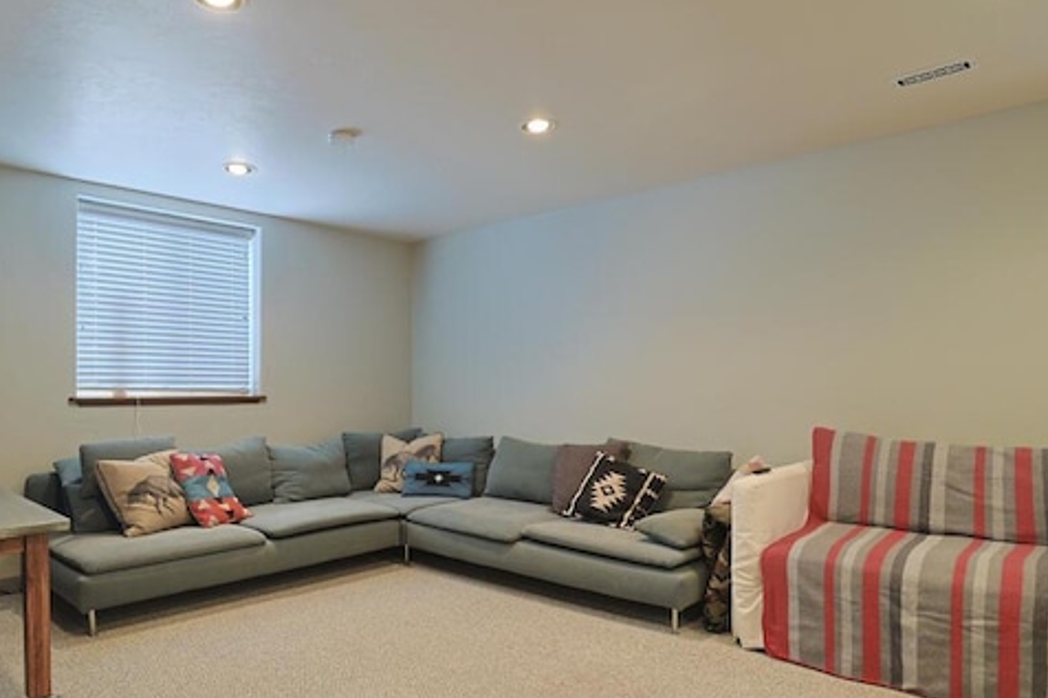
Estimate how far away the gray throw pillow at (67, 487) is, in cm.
391.2
